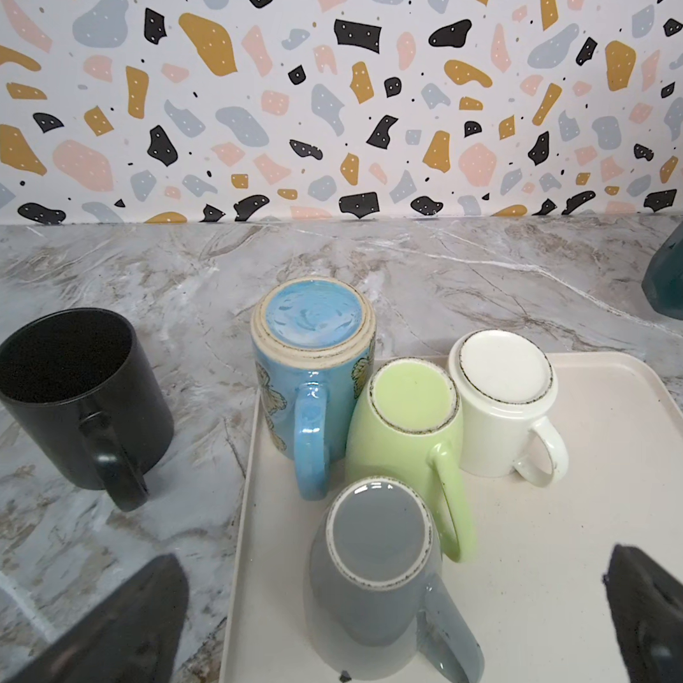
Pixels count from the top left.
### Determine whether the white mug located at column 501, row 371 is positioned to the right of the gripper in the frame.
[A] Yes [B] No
A

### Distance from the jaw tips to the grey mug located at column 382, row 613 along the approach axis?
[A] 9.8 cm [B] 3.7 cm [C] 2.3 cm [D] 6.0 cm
D

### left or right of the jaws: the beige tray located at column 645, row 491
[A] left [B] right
B

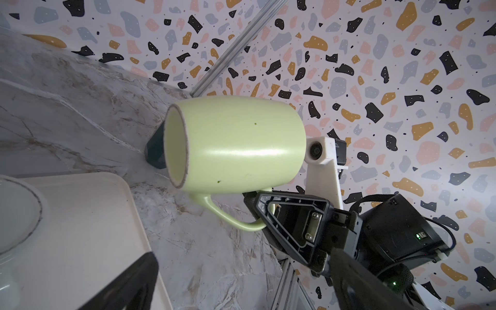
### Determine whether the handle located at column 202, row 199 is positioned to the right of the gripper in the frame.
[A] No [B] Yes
A

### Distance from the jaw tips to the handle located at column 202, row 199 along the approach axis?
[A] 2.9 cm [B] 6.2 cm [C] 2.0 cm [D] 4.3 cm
D

